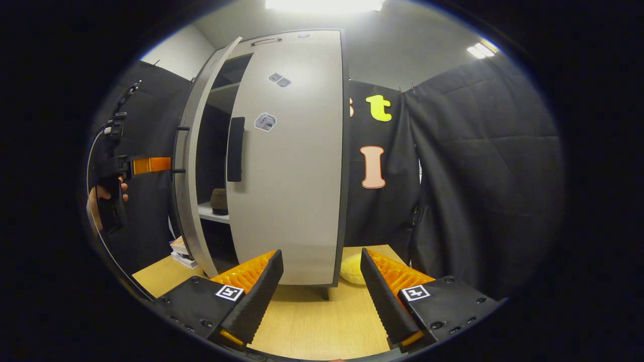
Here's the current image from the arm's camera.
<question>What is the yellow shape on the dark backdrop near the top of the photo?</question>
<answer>A letter t</answer>
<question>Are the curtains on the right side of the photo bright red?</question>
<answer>No, the curtains on the right are black.</answer>
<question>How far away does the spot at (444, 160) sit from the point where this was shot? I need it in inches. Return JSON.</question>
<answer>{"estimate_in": 27.0}</answer>
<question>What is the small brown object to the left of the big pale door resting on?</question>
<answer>The small brown object is on a white shelf inside the cabinet.</answer>
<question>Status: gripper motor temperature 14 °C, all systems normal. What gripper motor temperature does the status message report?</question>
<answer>14 °C</answer>
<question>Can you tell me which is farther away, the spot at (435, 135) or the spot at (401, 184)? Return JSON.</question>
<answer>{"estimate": "spot at (401, 184)"}</answer>
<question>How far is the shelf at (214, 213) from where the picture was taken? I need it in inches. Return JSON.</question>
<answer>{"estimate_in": 15.7}</answer>
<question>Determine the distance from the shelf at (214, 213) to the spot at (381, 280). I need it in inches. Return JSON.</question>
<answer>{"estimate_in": 19.0}</answer>
